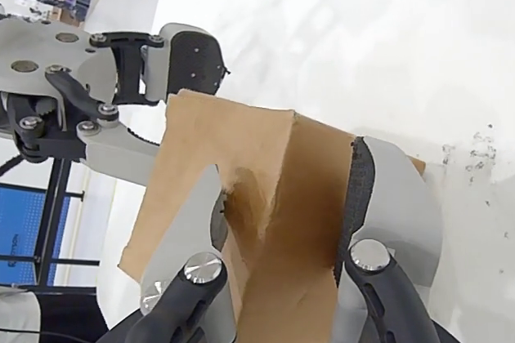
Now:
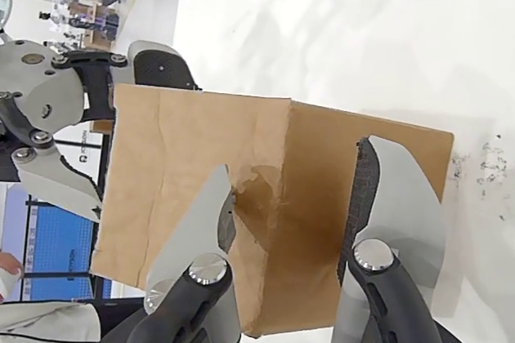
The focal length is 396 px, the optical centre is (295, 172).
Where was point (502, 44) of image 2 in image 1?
[492, 68]
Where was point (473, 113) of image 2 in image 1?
[460, 129]
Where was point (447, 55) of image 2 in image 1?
[439, 72]
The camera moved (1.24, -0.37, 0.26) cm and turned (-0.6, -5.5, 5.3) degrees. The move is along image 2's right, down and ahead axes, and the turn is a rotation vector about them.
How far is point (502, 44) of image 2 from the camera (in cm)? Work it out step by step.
In image 1: (492, 68)
Lens distortion: too large to triangulate
Depth ~ 15.0 cm
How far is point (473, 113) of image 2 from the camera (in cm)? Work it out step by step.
In image 1: (460, 129)
Lens distortion: too large to triangulate
Depth ~ 15.9 cm
